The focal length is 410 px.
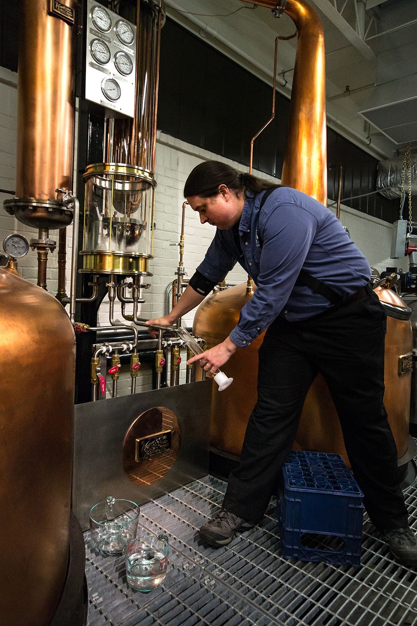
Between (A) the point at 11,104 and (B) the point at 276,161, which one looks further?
(B) the point at 276,161

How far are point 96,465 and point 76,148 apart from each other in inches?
78.8

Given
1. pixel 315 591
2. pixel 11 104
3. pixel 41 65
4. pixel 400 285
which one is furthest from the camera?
pixel 400 285

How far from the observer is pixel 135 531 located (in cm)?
161

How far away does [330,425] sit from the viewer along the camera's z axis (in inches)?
77.3

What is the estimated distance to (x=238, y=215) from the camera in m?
1.69

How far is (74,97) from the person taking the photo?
6.39ft

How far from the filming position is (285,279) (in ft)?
4.78

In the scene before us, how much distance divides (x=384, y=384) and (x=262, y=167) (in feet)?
10.3

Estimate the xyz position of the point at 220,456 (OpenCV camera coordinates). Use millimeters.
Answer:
(63, 757, 2158)

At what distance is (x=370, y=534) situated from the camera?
67.9 inches

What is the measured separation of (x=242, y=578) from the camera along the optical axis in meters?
1.44

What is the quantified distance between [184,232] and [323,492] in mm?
2496

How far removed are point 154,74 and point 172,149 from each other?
1.17 m

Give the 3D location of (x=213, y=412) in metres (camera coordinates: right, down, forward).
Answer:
(0.03, 0.54, 2.24)

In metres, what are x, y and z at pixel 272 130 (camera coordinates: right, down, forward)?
(0.71, -2.03, 4.54)

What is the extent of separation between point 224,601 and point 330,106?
19.6ft

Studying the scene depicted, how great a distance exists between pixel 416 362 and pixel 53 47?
288 cm

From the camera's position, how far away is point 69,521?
1.19 m

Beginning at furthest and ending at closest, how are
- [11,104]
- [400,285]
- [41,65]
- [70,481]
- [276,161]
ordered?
[276,161] > [400,285] > [11,104] > [41,65] > [70,481]

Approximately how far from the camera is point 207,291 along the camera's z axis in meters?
2.06

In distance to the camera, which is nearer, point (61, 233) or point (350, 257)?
point (350, 257)

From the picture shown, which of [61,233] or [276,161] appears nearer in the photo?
[61,233]
